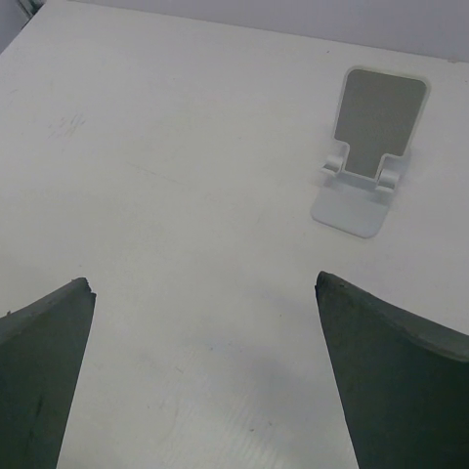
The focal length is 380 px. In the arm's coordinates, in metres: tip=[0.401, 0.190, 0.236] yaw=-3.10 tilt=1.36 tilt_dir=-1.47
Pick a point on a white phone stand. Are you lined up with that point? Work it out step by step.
White phone stand: pixel (381, 105)
Spot straight below the gripper: (273, 366)
Offset right in the image ≈ 0.114 m
Offset up in the image ≈ 0.181 m
Image right, in the arm's axes = (cos(yaw), sin(yaw)) = (cos(-3.10), sin(-3.10)) = (-0.999, -0.042)
Image up, in the arm's axes = (-sin(yaw), cos(yaw)) = (0.042, -0.999)
Move = offset right × image right + offset up × image up = 0.114 × (-0.999, -0.042) + 0.181 × (0.042, -0.999) = (-0.106, -0.186) m
Goal = tip + move = (0.401, 0.190) + (-0.106, -0.186) = (0.295, 0.004) m
Length of the move = √((-0.106)² + (-0.186)²) = 0.214 m
Lined up (within 0.02 m)? 0.214 ≥ 0.02, so no
